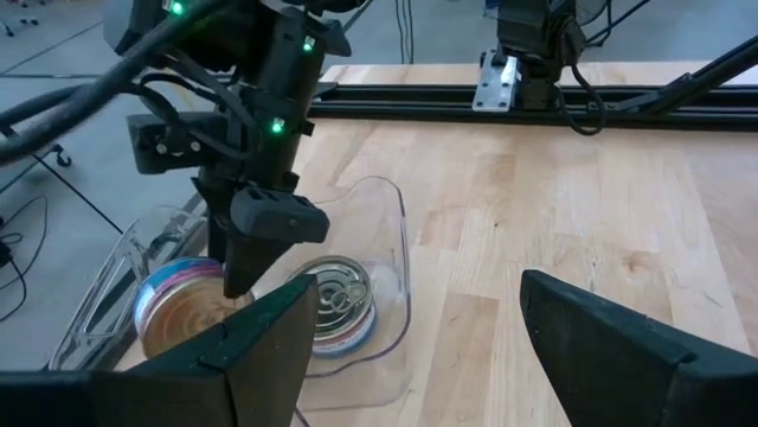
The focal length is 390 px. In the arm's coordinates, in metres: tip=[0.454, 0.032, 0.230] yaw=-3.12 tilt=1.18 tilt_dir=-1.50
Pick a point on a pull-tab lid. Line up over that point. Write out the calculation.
Pull-tab lid: at (338, 301)
Going straight down, the gripper lands: below the picture
Offset right in the picture: about -0.080 m
Offset up in the picture: about 0.142 m
Picture right, in the arm's axes = (cos(yaw), sin(yaw)) = (cos(-3.12), sin(-3.12)) = (-1.000, -0.022)
Picture up, in the arm's axes = (-sin(yaw), cos(yaw)) = (0.022, -1.000)
Move = offset right * picture right + offset up * picture up = -0.080 * (-1.000, -0.022) + 0.142 * (0.022, -1.000) = (0.083, -0.140) m
New position = tip + move = (0.454, 0.032) + (0.083, -0.140) = (0.537, -0.108) m
Distance to move = sqrt(0.083^2 + (-0.140)^2) = 0.163 m
Already lined up (within 0.02 m)? 0.163 >= 0.02, so no
